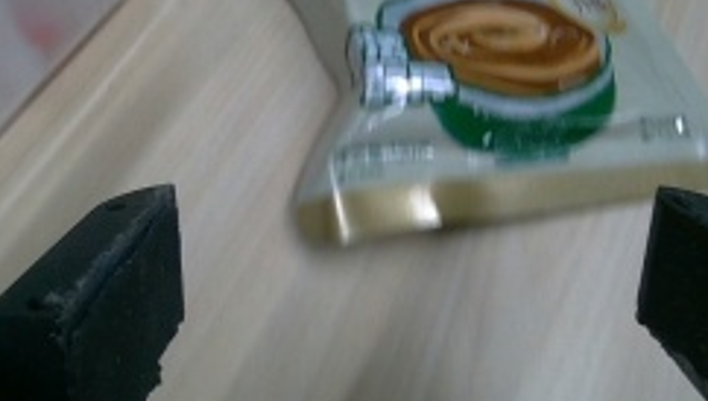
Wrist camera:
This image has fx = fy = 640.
Verify: the surface at (156, 373) has smaller depth from the camera than the surface at (302, 188). (yes/no)
Answer: yes
Please report the distance between the lens and the flat green-and-cream sauce pouch at (498, 21). In inches, please.
Answer: 6.6
What's the camera depth reading for the surface at (563, 367) (inches)?
Answer: 5.8
Range to the table at (352, 390) (inches)?
Answer: 5.4
What's nearer the camera in this picture, the surface at (317, 396) or the surface at (583, 209)?
Answer: surface at (317, 396)
Give me the depth of the surface at (95, 235). In inches, please.
Answer: 3.1
What distance separates the surface at (156, 267) from the camera (inches)?
Answer: 3.3
